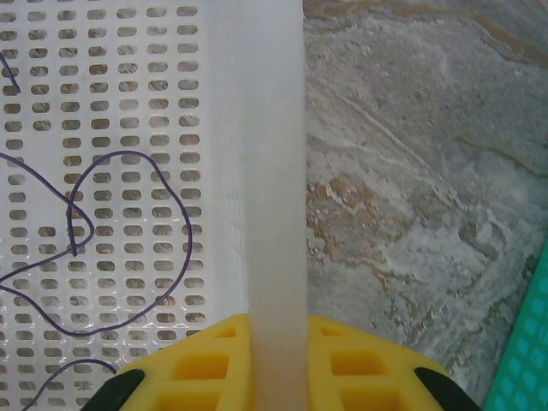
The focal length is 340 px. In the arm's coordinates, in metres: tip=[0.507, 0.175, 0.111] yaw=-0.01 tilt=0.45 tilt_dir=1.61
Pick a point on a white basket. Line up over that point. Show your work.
White basket: pixel (143, 76)
Spot straight below the gripper: (278, 332)
Offset right in the image ≈ -0.070 m
Offset up in the image ≈ 0.103 m
Image right, in the arm's axes = (cos(yaw), sin(yaw)) = (cos(-0.01), sin(-0.01)) = (1.000, -0.010)
Image up, in the arm's axes = (-sin(yaw), cos(yaw)) = (0.010, 1.000)
Move = offset right · image right + offset up · image up = -0.070 · (1.000, -0.010) + 0.103 · (0.010, 1.000) = (-0.069, 0.104) m
Target = tip + move = (0.507, 0.175) + (-0.069, 0.104) = (0.438, 0.279) m
Length of the move = √((-0.069)² + 0.104²) = 0.125 m
Lined up before moving (within 0.02 m)? 0.125 ≥ 0.02, so no
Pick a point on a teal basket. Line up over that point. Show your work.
Teal basket: pixel (520, 385)
Spot straight below the gripper: (278, 332)
Offset right in the image ≈ 0.108 m
Offset up in the image ≈ -0.049 m
Image right, in the arm's axes = (cos(yaw), sin(yaw)) = (cos(-0.01), sin(-0.01)) = (1.000, -0.010)
Image up, in the arm's axes = (-sin(yaw), cos(yaw)) = (0.010, 1.000)
Move = offset right · image right + offset up · image up = 0.108 · (1.000, -0.010) + (-0.049) · (0.010, 1.000) = (0.108, -0.050) m
Target = tip + move = (0.507, 0.175) + (0.108, -0.050) = (0.615, 0.125) m
Length of the move = √(0.108² + (-0.050)²) = 0.119 m
Lined up before moving (within 0.02 m)? 0.119 ≥ 0.02, so no
